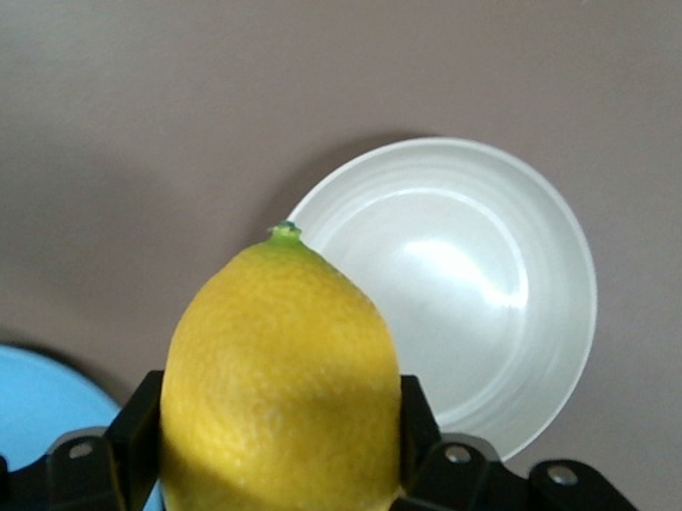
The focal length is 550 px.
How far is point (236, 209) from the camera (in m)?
0.307
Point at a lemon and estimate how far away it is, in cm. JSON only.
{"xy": [279, 397], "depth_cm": 12.1}
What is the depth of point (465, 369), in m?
0.327
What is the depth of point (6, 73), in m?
0.283
